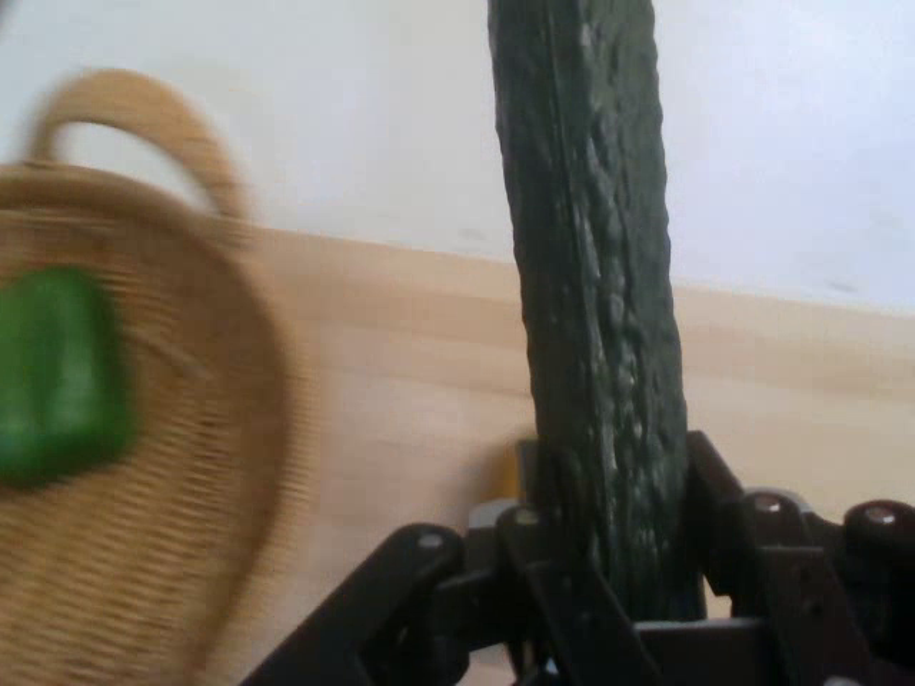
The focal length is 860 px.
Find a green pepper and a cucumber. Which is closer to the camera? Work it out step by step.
Green pepper: at (56, 375), depth: about 34.3 cm
Cucumber: at (594, 300), depth: about 15.0 cm
Comparison: 15.0 < 34.3
Closer to the camera: cucumber
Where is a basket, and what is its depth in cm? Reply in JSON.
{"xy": [130, 473], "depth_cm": 36.3}
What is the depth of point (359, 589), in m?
0.120
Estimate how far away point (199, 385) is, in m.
0.372
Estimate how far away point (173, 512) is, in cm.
35.9
